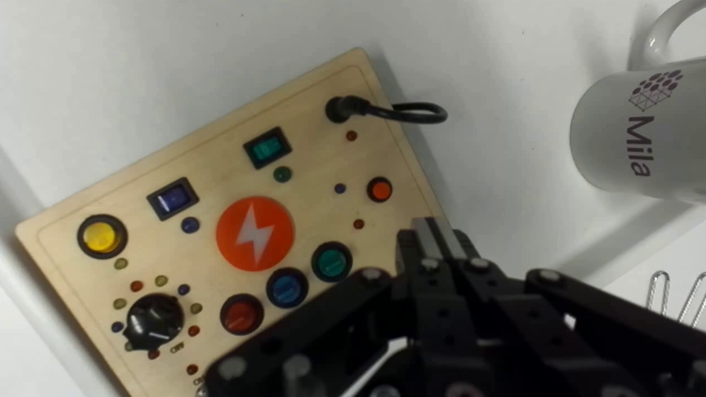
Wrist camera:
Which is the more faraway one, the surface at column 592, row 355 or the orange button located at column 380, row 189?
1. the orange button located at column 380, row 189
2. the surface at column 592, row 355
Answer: 1
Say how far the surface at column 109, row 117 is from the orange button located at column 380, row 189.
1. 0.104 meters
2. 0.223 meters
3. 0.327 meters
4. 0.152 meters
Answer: 4
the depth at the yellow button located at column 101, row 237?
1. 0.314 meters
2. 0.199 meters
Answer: 2
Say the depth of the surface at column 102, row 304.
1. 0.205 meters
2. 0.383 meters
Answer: 1
